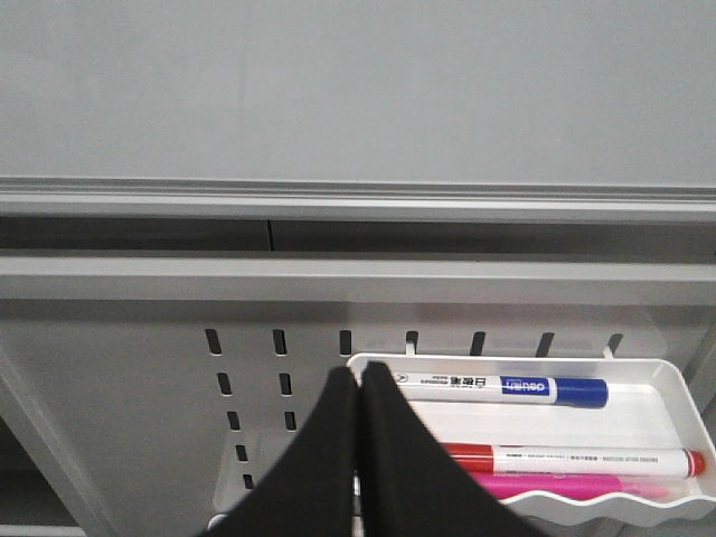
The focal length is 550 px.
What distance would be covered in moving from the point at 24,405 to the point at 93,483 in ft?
0.379

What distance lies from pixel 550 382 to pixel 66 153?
11.58 inches

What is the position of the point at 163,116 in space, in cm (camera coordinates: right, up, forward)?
(-8.3, 5.9, 23.2)

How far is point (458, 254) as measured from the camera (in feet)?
0.976

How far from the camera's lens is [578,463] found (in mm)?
302

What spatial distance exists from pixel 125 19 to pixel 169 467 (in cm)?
34.2

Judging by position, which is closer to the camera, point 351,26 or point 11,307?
point 351,26

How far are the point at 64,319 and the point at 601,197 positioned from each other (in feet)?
0.975

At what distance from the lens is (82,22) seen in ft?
0.680

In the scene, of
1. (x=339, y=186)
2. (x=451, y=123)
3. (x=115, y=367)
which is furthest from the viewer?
(x=115, y=367)

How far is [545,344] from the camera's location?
0.339 m

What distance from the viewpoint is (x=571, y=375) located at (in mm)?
346

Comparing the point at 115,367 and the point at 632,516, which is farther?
the point at 115,367

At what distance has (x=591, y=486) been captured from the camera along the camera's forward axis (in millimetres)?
298

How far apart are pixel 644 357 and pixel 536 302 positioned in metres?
0.100

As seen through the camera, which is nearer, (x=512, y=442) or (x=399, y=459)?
(x=399, y=459)

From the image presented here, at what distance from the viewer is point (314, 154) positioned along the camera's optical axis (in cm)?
24.4

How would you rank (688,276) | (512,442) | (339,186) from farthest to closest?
(512,442) > (688,276) > (339,186)

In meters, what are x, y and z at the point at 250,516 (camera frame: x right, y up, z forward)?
(-0.013, -0.031, 0.065)

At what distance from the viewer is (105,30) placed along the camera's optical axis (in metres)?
0.209

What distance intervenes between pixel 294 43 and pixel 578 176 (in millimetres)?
138

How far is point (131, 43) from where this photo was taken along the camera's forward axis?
21.2 cm

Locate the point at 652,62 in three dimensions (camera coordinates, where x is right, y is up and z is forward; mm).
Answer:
(113, 76, 215)
